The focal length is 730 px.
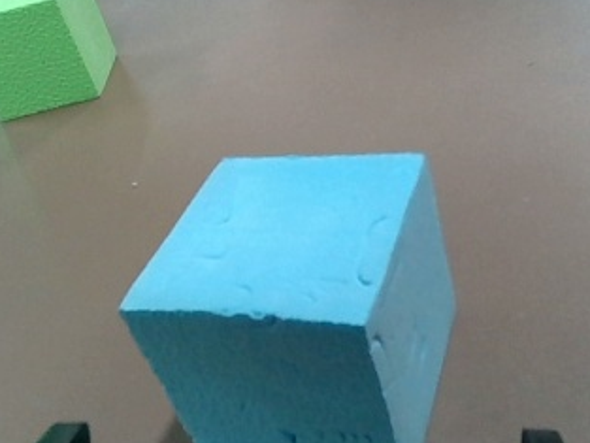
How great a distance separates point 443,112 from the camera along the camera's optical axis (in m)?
0.32

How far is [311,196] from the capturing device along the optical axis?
0.611 feet

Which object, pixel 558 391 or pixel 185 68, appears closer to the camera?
pixel 558 391

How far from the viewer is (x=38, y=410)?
24.0 cm

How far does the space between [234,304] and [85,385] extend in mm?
101

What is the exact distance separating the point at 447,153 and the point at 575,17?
0.423ft

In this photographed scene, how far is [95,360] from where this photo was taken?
0.25 meters

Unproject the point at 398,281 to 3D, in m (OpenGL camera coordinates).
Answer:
(0.024, -0.014, -0.167)

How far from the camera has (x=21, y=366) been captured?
10.17 inches

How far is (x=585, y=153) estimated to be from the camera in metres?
0.27

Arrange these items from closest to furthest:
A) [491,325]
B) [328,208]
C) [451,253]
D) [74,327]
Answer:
[328,208]
[491,325]
[451,253]
[74,327]

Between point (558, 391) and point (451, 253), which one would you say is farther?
point (451, 253)

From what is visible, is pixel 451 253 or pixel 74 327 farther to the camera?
pixel 74 327

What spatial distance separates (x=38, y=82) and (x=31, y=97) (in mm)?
11

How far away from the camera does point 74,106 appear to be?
0.42m

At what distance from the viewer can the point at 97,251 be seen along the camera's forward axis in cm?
30.2

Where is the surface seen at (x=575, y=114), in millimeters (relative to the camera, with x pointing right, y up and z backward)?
(116, 44, -290)

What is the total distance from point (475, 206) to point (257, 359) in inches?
4.92

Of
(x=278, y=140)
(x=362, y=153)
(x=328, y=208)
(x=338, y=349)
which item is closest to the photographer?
(x=338, y=349)

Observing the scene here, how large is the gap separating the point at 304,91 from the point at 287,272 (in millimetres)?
215

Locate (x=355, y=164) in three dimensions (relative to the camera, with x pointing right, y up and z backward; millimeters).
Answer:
(16, 15, -192)

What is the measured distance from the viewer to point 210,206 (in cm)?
19.6

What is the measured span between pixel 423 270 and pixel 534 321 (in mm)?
49
